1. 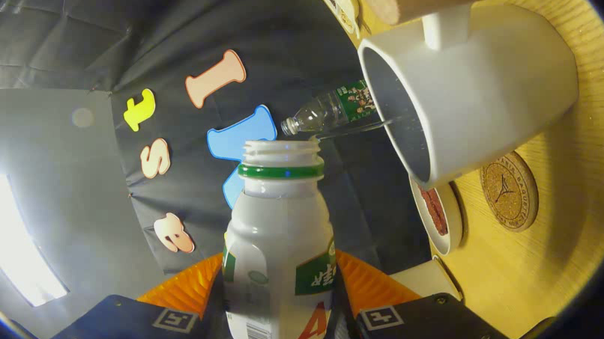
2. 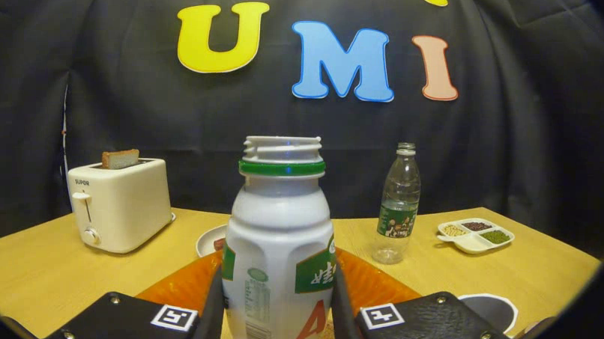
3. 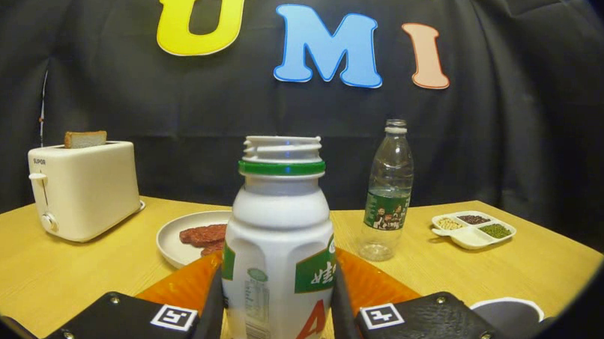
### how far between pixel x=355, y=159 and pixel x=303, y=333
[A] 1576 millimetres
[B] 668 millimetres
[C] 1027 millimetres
B

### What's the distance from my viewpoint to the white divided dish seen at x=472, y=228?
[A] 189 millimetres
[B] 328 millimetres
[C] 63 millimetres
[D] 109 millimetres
B

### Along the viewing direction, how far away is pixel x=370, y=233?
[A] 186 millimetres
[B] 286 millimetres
B

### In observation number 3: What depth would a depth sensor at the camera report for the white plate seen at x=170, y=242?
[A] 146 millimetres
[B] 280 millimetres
B

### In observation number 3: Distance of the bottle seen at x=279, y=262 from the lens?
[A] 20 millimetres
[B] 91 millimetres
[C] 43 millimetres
B

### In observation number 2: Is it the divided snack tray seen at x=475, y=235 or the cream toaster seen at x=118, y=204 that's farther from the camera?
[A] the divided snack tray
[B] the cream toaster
A

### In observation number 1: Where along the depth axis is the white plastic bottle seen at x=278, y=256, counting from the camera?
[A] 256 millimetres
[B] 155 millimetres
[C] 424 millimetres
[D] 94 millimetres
D

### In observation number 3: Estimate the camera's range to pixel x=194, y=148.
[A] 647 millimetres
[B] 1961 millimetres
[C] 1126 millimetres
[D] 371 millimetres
A

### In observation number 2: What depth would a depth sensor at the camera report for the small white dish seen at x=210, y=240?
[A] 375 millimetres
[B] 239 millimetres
A

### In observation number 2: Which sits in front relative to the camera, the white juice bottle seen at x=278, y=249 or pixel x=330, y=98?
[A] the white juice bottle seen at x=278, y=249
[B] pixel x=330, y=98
A

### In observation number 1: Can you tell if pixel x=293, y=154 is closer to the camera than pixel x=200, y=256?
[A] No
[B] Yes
B

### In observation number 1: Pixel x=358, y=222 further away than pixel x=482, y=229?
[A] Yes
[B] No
A

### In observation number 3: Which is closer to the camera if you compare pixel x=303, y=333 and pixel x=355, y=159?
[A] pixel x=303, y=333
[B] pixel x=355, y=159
A

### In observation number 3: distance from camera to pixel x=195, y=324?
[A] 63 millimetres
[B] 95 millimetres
A

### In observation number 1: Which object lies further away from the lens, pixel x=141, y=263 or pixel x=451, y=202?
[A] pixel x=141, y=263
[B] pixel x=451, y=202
A

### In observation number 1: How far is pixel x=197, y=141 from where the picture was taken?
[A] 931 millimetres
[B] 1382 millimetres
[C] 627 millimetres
A

